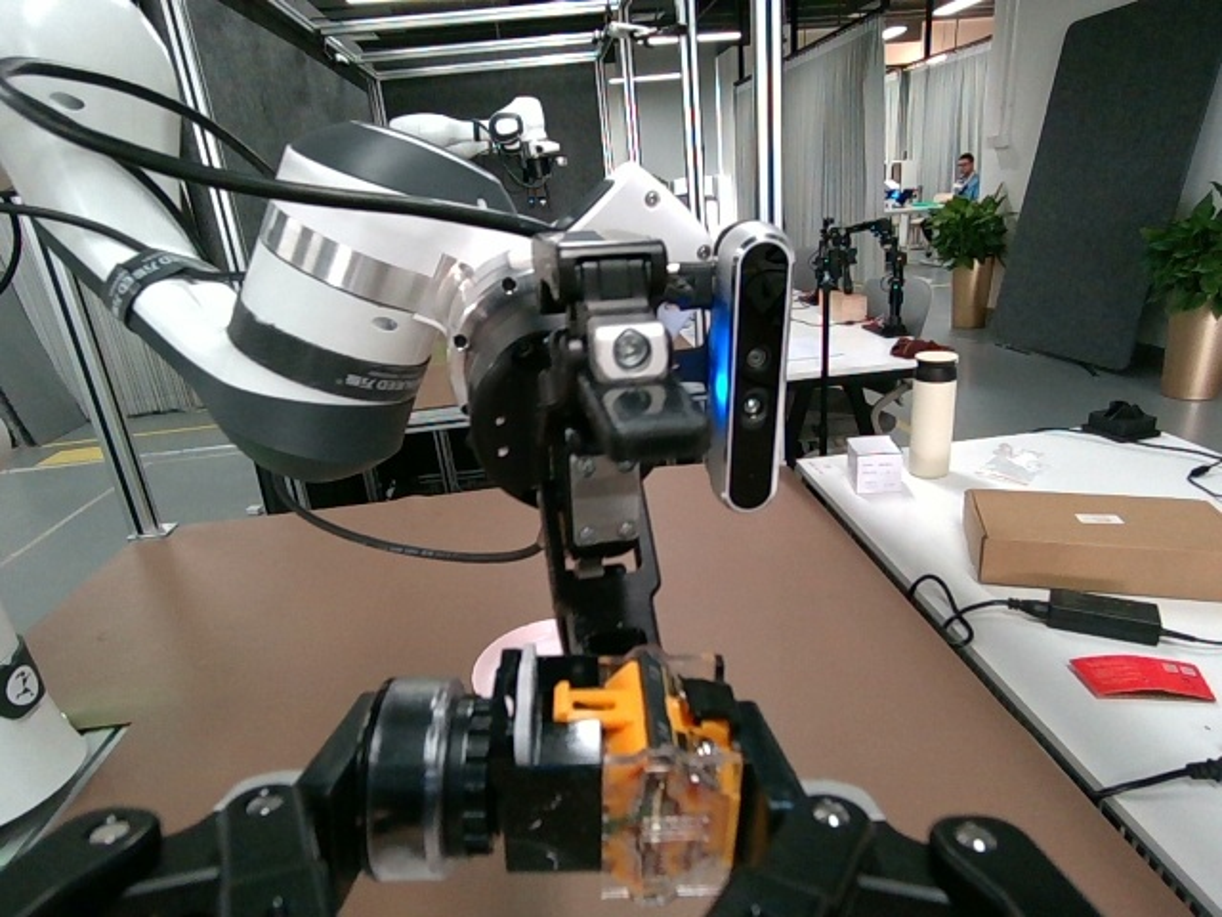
[request] Quick one: depth of the box @ (875,463) in meters? Number only.
[reply] 1.25
[request] From this photo, how wide is the box @ (875,463) in meters? Number only.
[reply] 0.09
